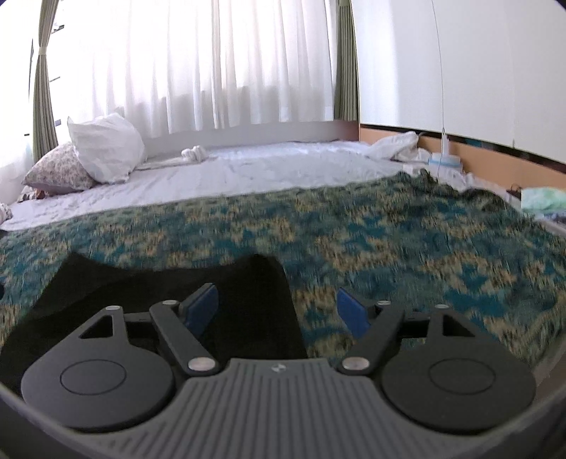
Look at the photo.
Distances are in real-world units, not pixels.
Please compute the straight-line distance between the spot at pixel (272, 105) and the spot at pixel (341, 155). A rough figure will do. It comes to 80 centimetres.
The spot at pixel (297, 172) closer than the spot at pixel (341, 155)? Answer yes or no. Yes
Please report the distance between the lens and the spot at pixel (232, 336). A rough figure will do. 22 centimetres from the camera.
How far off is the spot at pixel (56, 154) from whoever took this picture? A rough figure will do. 92 centimetres from the camera.
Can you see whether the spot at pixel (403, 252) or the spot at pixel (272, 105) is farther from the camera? It would be the spot at pixel (272, 105).
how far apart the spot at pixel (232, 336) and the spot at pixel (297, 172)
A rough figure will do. 72 centimetres or so.
